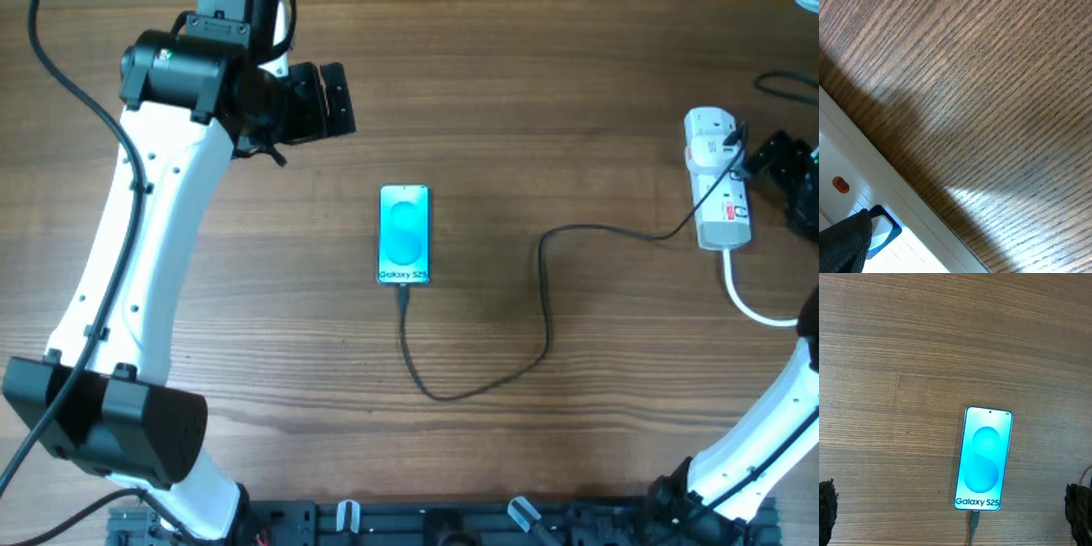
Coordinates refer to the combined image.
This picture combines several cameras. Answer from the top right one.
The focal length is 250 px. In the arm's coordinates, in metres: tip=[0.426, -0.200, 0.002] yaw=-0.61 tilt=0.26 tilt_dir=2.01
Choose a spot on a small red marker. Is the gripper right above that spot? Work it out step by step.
Small red marker: pixel (839, 183)
Going straight down, the gripper lands at: (996, 208)
Offset right in the image: about -0.059 m
Offset up in the image: about 0.015 m
Image right, in the arm's axes = (cos(yaw), sin(yaw)) = (cos(-0.61), sin(-0.61)) = (0.820, -0.573)
Image up, in the arm's axes = (-sin(yaw), cos(yaw)) = (0.573, 0.820)
Move = offset right * image right + offset up * image up = -0.059 * (0.820, -0.573) + 0.015 * (0.573, 0.820) = (-0.040, 0.046) m
Target = tip + move = (0.426, -0.200) + (-0.040, 0.046) = (0.386, -0.154) m
Length of the move = sqrt((-0.040)^2 + 0.046^2) = 0.061 m
Lined up (within 0.02 m)? 0.061 >= 0.02, so no
